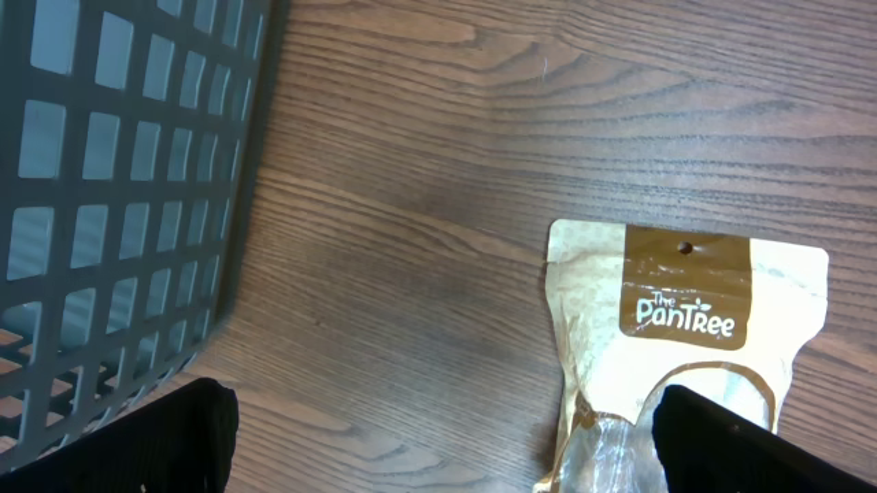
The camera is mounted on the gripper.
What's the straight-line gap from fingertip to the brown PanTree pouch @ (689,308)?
20.8 cm from the fingertips.
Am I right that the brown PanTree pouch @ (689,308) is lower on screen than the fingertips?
No.
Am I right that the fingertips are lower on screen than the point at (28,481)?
No.
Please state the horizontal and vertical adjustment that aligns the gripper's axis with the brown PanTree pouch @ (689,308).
Move the gripper 14.0 cm right and 6.8 cm down.
